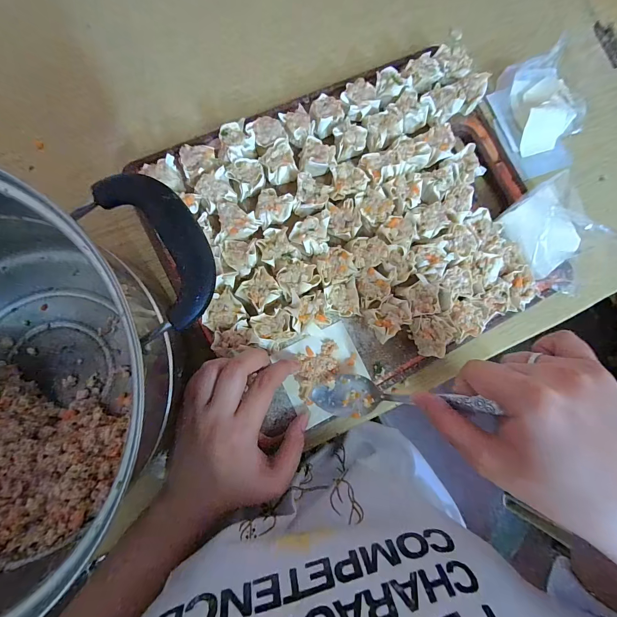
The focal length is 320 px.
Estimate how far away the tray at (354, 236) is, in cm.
31.0
